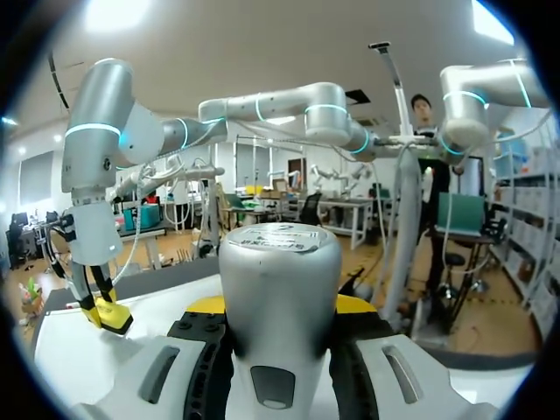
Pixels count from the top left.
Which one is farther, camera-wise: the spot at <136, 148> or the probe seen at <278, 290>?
the spot at <136, 148>
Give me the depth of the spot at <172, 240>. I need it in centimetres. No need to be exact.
Somewhere near 324cm.
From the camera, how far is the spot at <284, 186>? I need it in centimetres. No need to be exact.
429cm or so.
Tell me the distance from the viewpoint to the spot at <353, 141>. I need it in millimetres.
It's about 566mm away.
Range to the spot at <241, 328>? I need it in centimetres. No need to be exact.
Somewhere near 7cm.
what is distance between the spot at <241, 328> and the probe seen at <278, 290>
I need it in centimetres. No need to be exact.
That's roughly 3cm.
